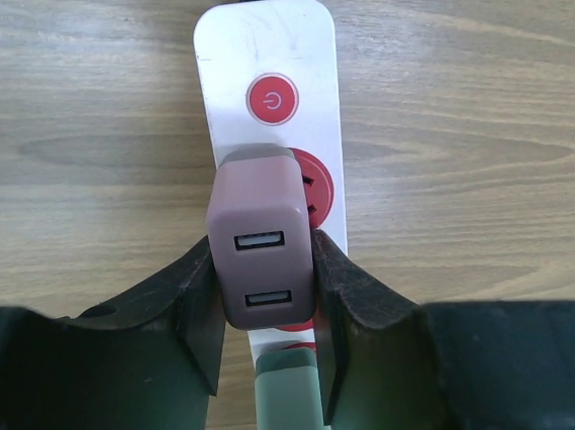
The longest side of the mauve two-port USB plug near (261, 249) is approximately 5.1 cm.
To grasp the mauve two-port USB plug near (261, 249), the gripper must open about 2.7 cm.
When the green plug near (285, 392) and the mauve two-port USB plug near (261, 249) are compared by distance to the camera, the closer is the mauve two-port USB plug.
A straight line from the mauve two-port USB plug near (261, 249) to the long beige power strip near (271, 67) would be 5.7 cm long.
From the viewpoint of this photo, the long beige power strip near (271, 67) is 12.2 cm away.
